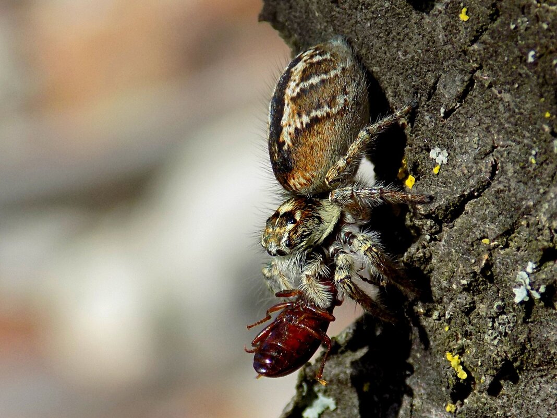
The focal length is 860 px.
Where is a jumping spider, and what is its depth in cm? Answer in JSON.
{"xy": [328, 180], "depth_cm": 3.6}
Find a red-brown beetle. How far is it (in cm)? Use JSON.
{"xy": [291, 336], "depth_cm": 3.4}
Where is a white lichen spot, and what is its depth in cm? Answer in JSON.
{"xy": [527, 285], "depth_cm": 3.1}
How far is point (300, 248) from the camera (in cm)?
3.7
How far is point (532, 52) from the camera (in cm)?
2.9
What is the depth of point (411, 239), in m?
0.034
